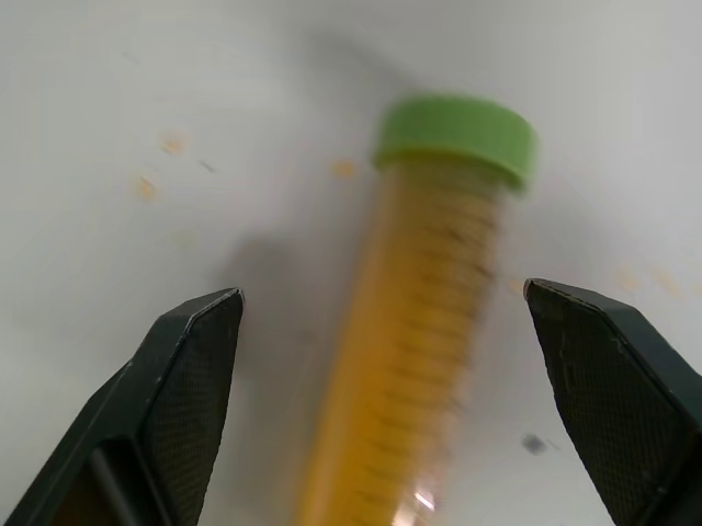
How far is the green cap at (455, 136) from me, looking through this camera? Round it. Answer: Roughly 9 cm.
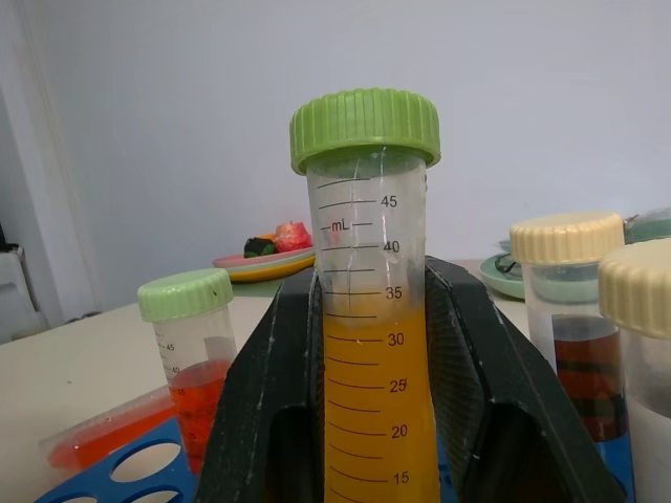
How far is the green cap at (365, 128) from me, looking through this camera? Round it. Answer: Roughly 8 cm.
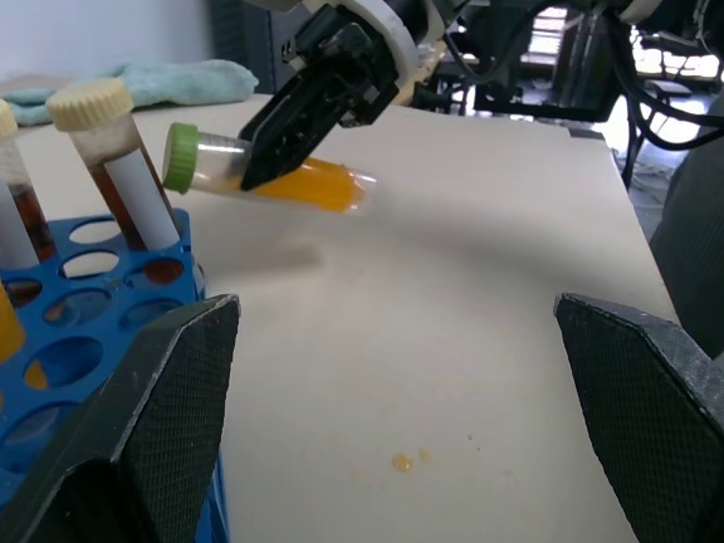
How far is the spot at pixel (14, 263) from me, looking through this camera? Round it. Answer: Roughly 23 cm.
